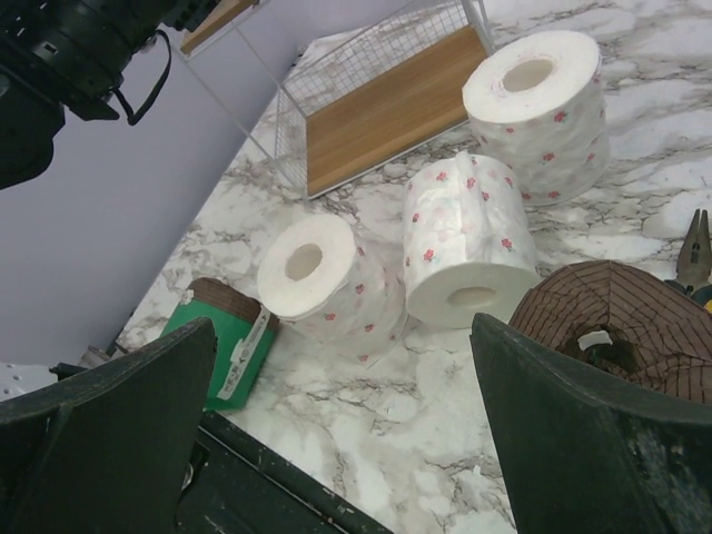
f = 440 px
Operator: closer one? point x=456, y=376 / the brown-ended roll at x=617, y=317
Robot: the brown-ended roll at x=617, y=317
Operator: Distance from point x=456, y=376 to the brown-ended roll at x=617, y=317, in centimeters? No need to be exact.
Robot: around 18 cm
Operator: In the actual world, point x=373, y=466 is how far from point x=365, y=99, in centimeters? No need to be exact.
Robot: around 52 cm
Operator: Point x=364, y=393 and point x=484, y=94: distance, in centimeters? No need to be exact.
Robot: around 30 cm
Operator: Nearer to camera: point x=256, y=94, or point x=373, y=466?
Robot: point x=373, y=466
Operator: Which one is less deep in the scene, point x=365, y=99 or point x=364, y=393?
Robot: point x=364, y=393
